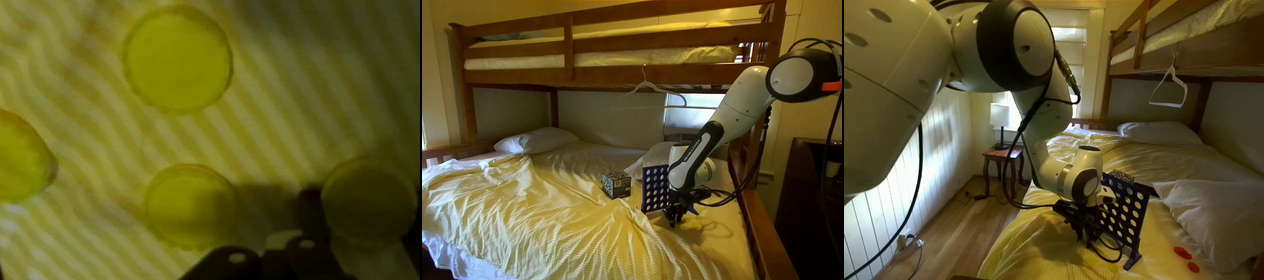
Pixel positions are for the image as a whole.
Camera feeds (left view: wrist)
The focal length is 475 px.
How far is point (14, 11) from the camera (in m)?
0.13
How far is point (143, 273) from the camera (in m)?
0.18
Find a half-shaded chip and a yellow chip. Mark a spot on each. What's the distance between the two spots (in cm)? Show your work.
Half-shaded chip: pixel (190, 205), depth: about 16.5 cm
Yellow chip: pixel (369, 197), depth: about 15.6 cm
Gap across the image: about 6.1 cm
Depth gap = 16.5 - 15.6 = 0.9 cm
Total distance = sqrt(gap across the image^2 + depth gap^2) = sqrt(6.1^2 + 0.9^2) = 6.2 cm
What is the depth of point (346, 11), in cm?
13.3
